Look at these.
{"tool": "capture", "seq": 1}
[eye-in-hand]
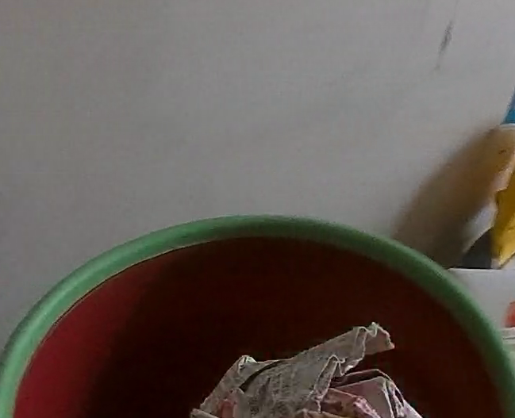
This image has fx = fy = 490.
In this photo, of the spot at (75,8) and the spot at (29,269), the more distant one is the spot at (29,269).
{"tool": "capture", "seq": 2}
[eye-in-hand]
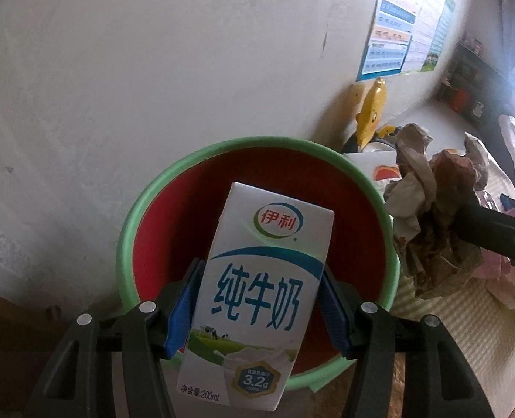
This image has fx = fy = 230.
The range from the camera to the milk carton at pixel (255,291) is 8.9 cm.
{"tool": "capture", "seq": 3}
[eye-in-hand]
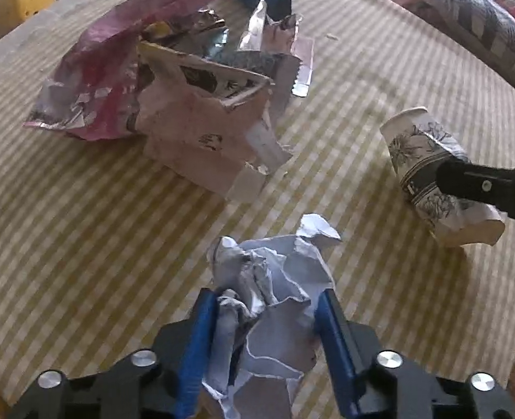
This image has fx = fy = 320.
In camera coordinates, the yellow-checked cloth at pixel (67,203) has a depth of 16.0 cm.
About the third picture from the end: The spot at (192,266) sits 27.4 cm from the camera.
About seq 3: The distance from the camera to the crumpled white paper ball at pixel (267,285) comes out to 10.6 cm.
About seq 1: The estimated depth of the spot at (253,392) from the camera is 10.5 cm.
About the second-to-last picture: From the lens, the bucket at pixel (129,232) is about 16.7 cm away.
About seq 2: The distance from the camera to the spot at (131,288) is 14.2 cm.
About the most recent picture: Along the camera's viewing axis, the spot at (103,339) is 13.3 cm out.
